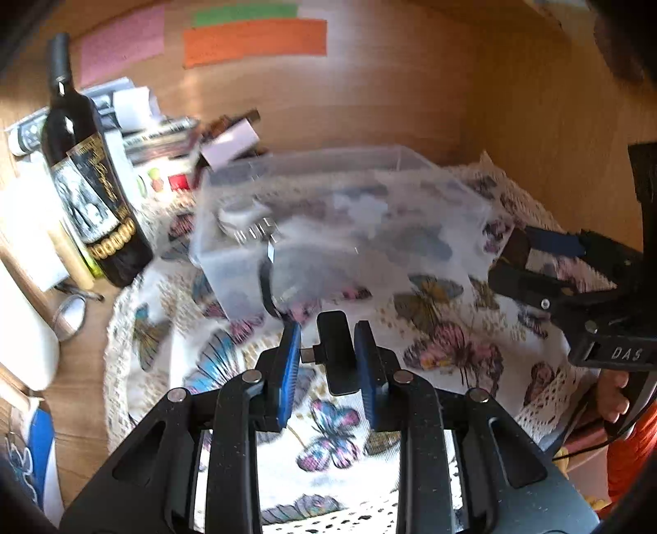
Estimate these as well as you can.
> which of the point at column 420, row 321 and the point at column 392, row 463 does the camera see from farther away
point at column 420, row 321
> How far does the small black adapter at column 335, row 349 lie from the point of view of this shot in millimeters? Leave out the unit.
115
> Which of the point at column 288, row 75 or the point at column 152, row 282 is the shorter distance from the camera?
point at column 152, row 282
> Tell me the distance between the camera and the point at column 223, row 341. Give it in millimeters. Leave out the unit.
174
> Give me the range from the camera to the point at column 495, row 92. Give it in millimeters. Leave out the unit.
308
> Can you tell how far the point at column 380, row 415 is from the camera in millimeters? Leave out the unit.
66
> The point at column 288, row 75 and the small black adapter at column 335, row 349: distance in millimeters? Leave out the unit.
365
